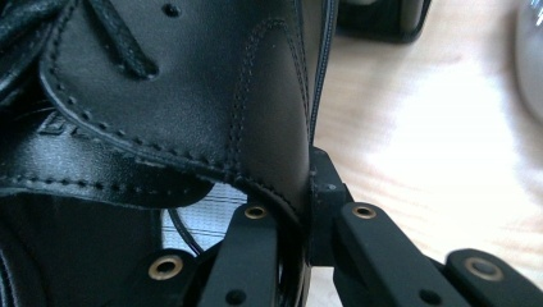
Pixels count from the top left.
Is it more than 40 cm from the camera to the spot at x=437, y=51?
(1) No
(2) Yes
1
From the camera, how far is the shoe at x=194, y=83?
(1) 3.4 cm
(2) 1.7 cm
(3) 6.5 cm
3
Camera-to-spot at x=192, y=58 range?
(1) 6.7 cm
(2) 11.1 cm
1
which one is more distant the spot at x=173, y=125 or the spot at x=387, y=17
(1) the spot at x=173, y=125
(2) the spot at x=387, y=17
2
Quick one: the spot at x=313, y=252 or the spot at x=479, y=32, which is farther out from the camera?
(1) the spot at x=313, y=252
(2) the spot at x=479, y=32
2
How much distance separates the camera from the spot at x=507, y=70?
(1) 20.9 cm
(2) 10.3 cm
1
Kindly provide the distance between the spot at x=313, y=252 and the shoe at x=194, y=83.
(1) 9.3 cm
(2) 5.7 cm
2
